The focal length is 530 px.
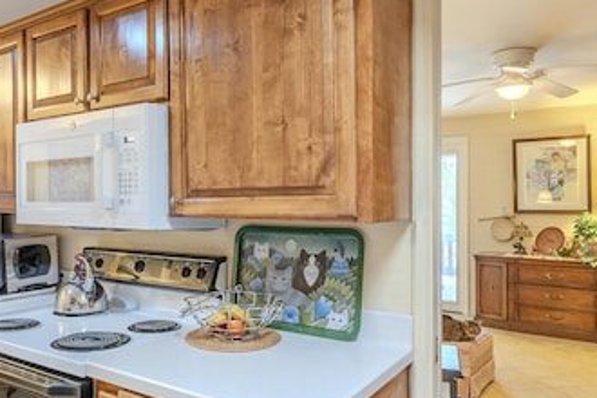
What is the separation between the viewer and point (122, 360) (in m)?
1.45

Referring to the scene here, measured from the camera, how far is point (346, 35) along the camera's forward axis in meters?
1.39

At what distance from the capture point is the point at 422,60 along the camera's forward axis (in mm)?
1669

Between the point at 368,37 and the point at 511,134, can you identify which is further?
the point at 511,134

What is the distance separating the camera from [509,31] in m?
3.23

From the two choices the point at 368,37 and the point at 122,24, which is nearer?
the point at 368,37

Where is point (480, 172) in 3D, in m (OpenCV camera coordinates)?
(1.88, -0.28, 5.92)

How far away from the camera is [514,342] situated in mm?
5061

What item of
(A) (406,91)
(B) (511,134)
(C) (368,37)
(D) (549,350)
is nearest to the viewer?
(C) (368,37)

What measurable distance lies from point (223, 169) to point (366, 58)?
0.53m

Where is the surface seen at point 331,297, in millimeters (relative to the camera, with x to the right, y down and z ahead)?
(101, 325, 1783)

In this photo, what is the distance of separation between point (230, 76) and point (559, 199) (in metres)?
4.78

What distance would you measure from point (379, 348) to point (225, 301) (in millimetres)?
578

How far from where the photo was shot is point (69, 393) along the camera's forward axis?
1424 millimetres

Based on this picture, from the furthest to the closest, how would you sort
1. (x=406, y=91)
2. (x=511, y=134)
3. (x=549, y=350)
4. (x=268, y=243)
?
1. (x=511, y=134)
2. (x=549, y=350)
3. (x=268, y=243)
4. (x=406, y=91)

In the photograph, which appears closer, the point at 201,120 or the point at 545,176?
the point at 201,120

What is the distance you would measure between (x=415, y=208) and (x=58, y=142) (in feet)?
4.23

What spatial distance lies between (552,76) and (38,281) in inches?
146

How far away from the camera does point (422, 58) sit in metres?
1.67

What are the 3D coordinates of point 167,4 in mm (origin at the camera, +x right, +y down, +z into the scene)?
(-439, -644, 1718)

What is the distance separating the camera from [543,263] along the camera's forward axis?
5.24m

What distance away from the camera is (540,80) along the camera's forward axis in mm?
3638

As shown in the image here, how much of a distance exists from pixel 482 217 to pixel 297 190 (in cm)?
484
